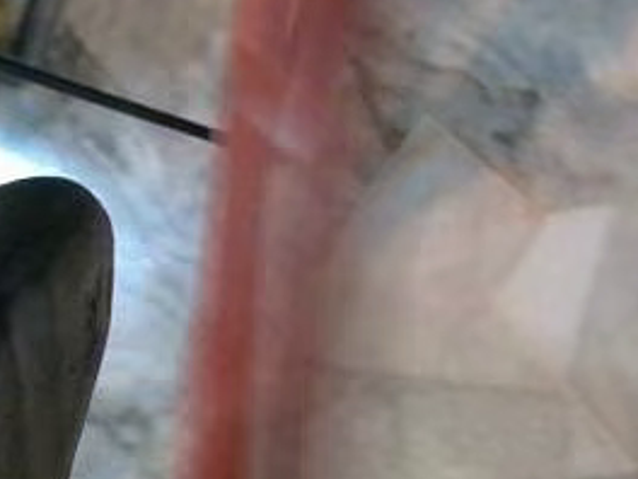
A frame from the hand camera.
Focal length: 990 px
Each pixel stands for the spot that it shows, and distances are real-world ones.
<question>how far apart the spot at (590, 52) and the spot at (472, 281)
Reply in plain English.</question>
<answer>Just about 247 mm.</answer>
<question>How much distance separates the camera from the spot at (395, 320)? Reply in plain English.</question>
<answer>1018 mm from the camera.</answer>
<question>how far between the spot at (414, 119) and the spot at (489, 470)
Reply in plain English.</question>
<answer>They're about 377 mm apart.</answer>
<question>Please compare the spot at (414, 119) and the spot at (590, 52) and say which is nearer to the camera. Reply in plain English.</question>
<answer>Should be the spot at (590, 52).</answer>
<question>What's the camera's distance to the spot at (540, 168)? Reply in plain English.</question>
<answer>I'd estimate 927 mm.</answer>
<question>How far does the camera sit from the spot at (448, 238)? Reply in plain English.</question>
<answer>990 mm.</answer>
<question>What's the z-distance of the spot at (489, 470) from the camera? Reply in plain English.</question>
<answer>Close to 903 mm.</answer>
<question>I want to know how far the spot at (472, 281) is from the camera. Reply in plain English.</question>
<answer>Maybe 956 mm.</answer>
